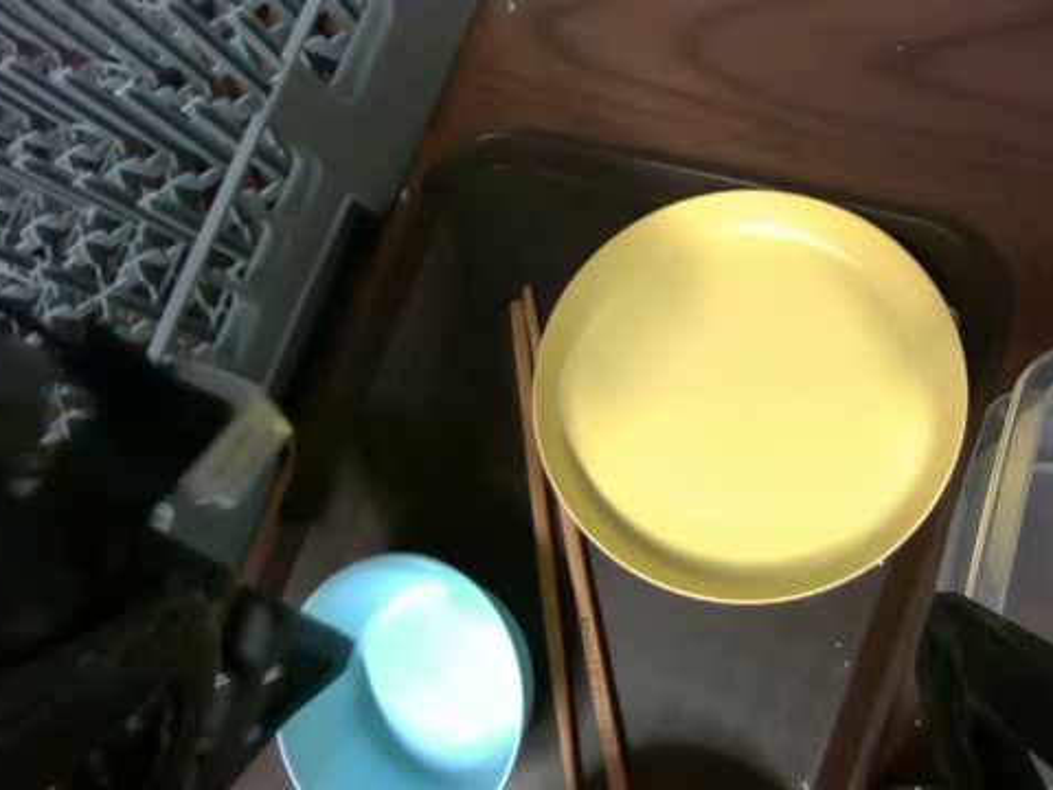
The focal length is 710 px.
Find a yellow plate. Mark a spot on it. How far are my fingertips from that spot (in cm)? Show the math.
Where the fingertips would meet: pixel (556, 653), depth: about 9.5 cm
Yellow plate: pixel (751, 382), depth: about 33.1 cm
Forward = object depth - fingertip depth = 33.1 - 9.5 = 23.6 cm
Right of the fingertips: about 9.0 cm
Down from the fingertips: about -3.9 cm
Total distance = sqrt(forward^2 + right^2 + down^2) = sqrt(23.6^2 + 9.0^2 + (-3.9)^2) = 25.6 cm
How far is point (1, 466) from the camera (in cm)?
13.9
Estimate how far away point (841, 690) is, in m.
0.292
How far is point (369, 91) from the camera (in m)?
0.377
